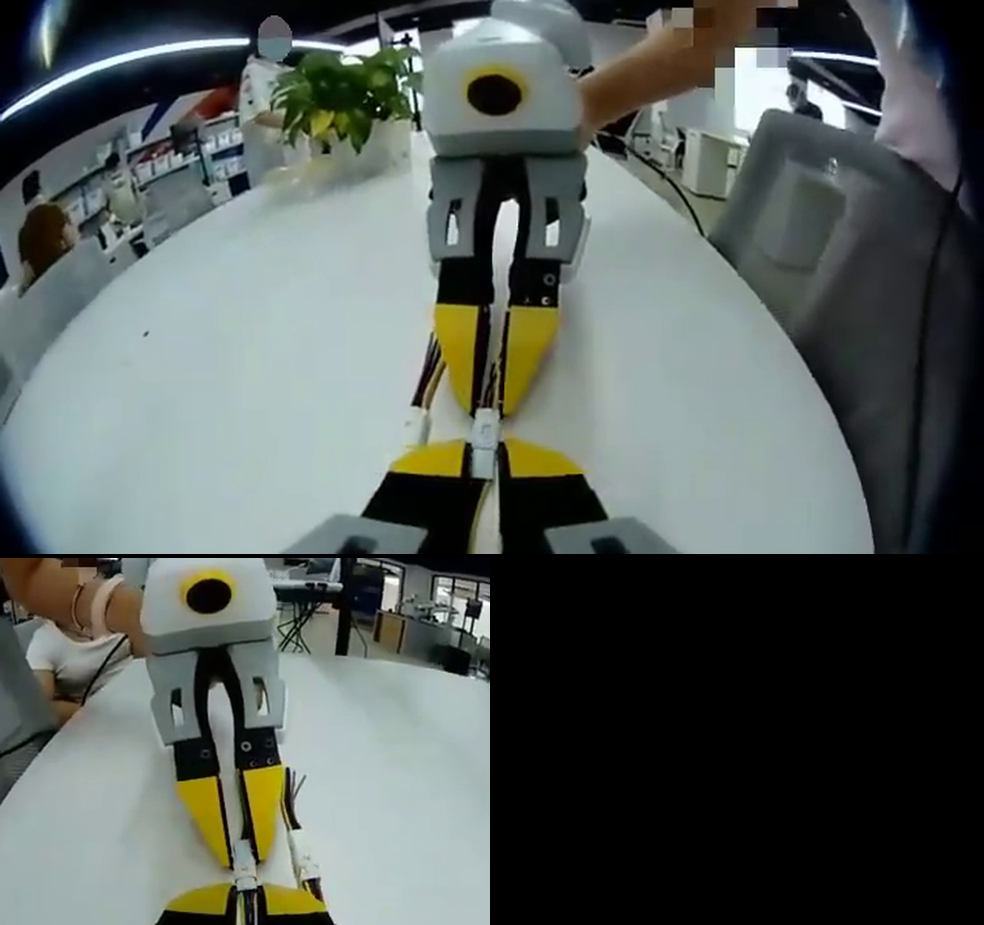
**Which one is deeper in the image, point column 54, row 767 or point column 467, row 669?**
Point column 467, row 669.

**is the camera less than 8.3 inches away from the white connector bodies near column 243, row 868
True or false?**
True.

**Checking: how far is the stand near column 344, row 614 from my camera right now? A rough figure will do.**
Approximately 24 inches.

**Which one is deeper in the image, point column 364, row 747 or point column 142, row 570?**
Point column 364, row 747.

